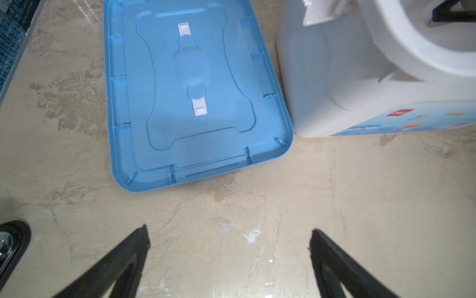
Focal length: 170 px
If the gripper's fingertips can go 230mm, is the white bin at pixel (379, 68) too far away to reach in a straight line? No
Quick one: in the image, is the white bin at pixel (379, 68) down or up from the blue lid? Up
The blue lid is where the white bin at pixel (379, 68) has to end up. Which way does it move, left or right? Left
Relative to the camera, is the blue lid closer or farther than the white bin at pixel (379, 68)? Farther
